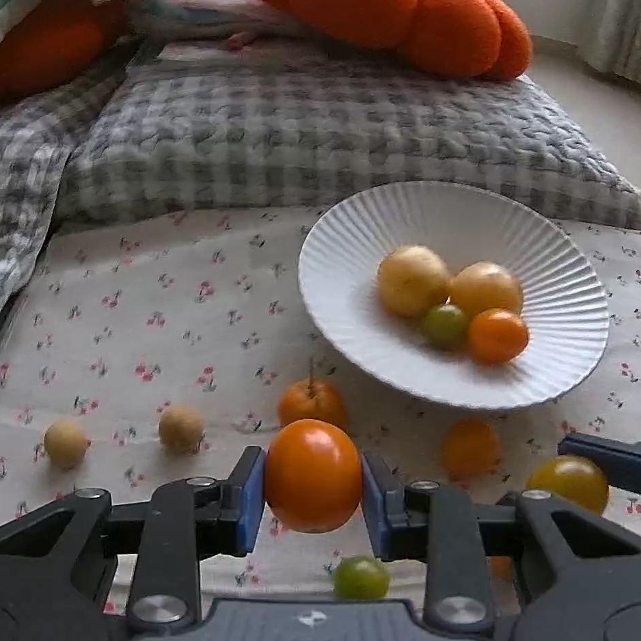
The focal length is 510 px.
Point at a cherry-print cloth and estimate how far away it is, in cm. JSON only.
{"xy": [163, 314], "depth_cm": 35.7}
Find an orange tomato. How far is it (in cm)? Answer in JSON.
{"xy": [314, 475], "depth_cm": 13.7}
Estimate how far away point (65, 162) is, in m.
0.395
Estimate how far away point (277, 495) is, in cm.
13.9
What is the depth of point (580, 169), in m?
0.427
